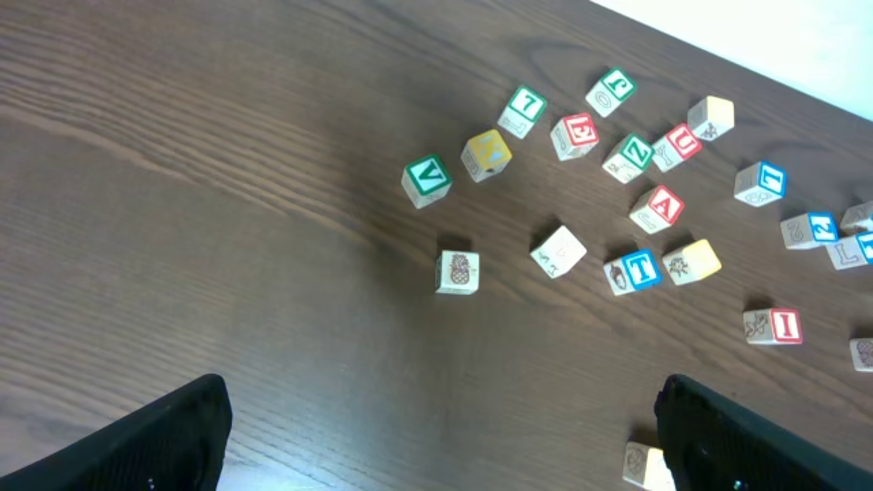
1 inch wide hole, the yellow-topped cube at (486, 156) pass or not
No

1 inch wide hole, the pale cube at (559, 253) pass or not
No

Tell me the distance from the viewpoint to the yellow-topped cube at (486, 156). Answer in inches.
15.1

